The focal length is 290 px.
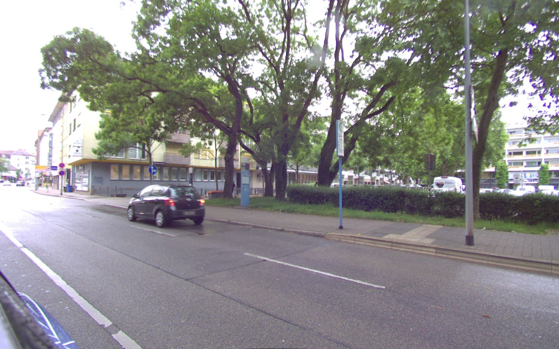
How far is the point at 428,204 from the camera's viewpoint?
512 inches

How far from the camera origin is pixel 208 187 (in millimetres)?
44165

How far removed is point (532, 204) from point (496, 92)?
13.6 ft

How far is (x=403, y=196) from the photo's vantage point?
13.6 m

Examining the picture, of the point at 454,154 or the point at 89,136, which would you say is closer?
the point at 89,136

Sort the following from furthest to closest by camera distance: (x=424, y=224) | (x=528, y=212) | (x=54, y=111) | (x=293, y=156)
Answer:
(x=54, y=111) → (x=293, y=156) → (x=528, y=212) → (x=424, y=224)

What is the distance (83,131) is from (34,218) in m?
22.2

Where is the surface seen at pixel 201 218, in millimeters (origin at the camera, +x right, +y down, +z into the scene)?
(-2492, 1498, 9896)

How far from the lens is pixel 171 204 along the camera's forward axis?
9.48m

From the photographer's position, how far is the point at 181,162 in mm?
38682

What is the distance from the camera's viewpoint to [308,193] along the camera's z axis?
16.6 meters

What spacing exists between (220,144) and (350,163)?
20.3 meters

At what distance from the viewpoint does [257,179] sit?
53.1 meters

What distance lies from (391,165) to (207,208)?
52.5ft

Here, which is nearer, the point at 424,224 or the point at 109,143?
the point at 424,224

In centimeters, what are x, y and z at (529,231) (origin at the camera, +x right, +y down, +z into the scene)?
(731, 161, 836)

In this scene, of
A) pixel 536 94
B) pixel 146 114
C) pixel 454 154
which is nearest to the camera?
pixel 536 94

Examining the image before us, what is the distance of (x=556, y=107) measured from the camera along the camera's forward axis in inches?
481

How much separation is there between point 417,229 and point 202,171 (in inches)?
1487

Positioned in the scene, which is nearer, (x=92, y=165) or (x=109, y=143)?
(x=109, y=143)

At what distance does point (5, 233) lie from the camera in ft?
27.2

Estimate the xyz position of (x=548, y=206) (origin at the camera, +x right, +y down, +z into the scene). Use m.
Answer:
(9.62, 1.15, 10.21)

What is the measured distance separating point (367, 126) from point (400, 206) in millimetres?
7698
